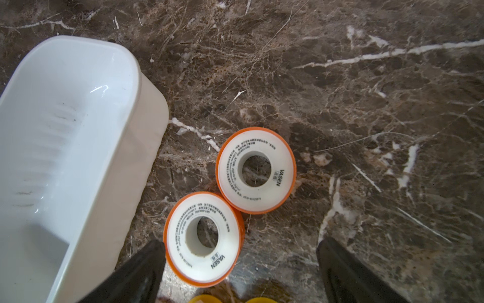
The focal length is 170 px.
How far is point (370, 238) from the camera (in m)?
0.14
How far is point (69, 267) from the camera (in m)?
0.12
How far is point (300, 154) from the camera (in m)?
0.17
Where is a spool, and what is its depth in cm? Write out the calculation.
Location: (254, 141)
Opposite edges: (215, 170), (296, 170)
Apparent size = 296 - 215 = 81 px
Real size ≈ 7.2 cm
Depth = focal length · real size / apparent size = 170 · 7.2 / 81 = 15.1 cm
